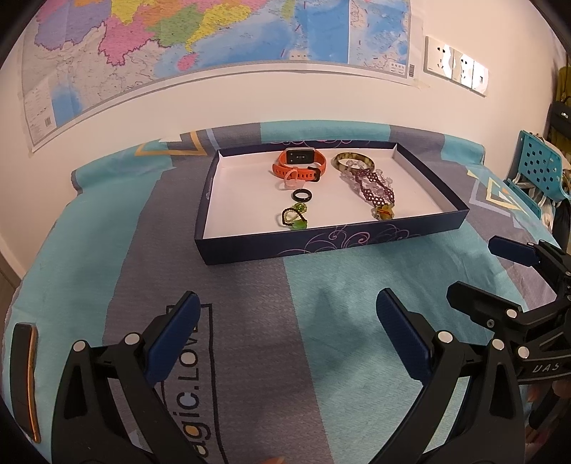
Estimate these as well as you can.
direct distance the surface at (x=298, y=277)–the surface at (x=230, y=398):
11 centimetres
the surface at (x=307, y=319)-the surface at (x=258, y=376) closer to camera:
the surface at (x=258, y=376)
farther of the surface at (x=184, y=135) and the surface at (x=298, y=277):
the surface at (x=184, y=135)
